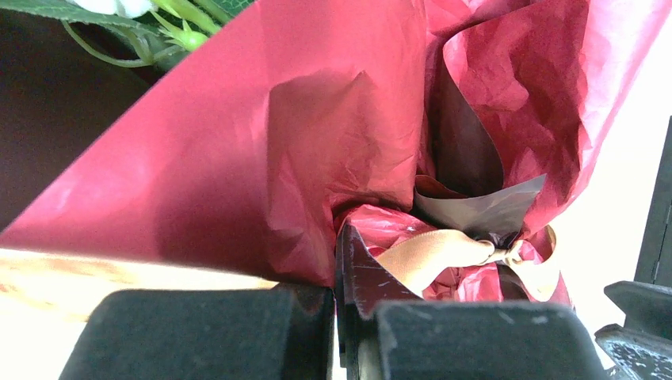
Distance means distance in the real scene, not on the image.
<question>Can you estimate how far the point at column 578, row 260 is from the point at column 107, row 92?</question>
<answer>about 43.0 cm</answer>
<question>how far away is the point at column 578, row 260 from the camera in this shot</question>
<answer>about 36.1 cm</answer>
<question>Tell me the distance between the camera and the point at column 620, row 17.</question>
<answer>about 12.4 cm</answer>
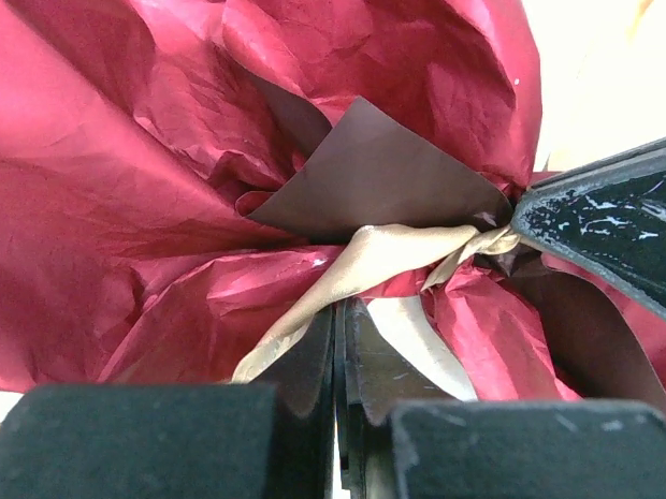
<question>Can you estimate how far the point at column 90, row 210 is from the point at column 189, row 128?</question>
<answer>about 3.8 cm</answer>
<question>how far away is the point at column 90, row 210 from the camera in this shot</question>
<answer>about 13.6 cm</answer>
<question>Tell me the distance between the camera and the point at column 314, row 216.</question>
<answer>about 13.6 cm</answer>
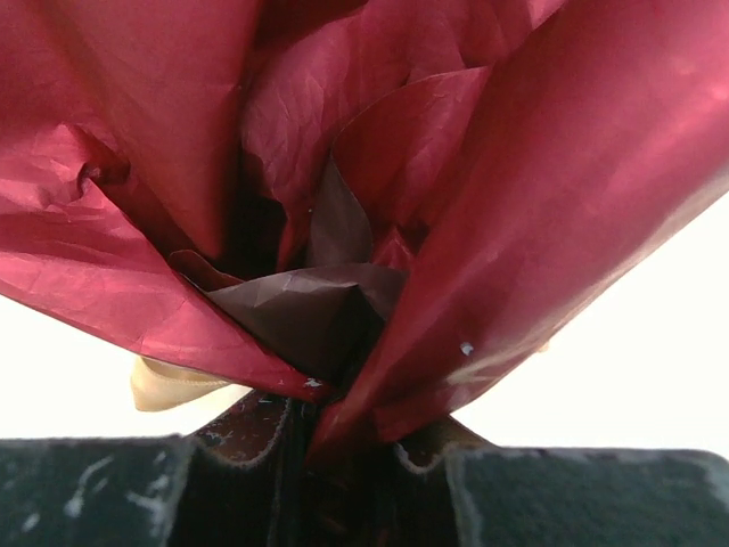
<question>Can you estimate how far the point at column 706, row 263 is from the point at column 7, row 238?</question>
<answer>about 40.9 cm</answer>
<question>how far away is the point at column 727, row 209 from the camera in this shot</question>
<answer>about 36.0 cm</answer>
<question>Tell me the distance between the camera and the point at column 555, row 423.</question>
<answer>about 30.7 cm</answer>
